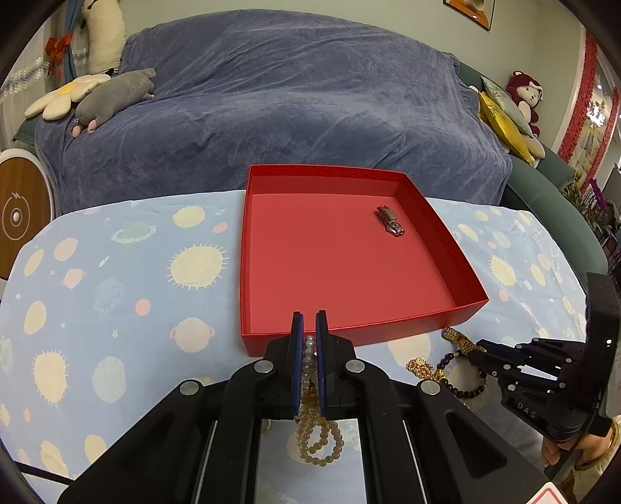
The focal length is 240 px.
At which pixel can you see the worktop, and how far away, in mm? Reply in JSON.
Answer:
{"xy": [116, 294], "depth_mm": 201}

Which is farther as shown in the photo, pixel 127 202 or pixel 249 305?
pixel 127 202

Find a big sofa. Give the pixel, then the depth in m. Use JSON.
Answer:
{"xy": [295, 116], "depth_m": 0.672}

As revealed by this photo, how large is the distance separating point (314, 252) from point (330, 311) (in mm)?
77

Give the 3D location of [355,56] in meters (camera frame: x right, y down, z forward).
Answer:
(0.212, -1.006, 0.846)

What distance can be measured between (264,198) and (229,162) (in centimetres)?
48.4

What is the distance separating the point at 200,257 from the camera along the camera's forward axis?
0.253 meters

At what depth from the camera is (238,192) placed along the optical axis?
1.128 ft

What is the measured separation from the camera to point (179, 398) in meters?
0.059

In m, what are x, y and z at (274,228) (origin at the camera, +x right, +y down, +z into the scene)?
(-0.047, -0.041, 0.297)

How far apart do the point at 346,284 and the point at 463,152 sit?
3.130 ft

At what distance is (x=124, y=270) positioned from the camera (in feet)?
0.731

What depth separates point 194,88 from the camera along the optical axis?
78.3 centimetres

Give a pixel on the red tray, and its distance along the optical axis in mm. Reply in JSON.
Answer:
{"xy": [434, 244], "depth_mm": 291}

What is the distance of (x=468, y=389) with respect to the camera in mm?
185

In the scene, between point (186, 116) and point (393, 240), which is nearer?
point (393, 240)

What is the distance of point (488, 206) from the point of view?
451mm

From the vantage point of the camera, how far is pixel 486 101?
0.934m

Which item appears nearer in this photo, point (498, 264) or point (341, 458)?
point (341, 458)

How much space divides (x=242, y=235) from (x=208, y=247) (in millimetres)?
73
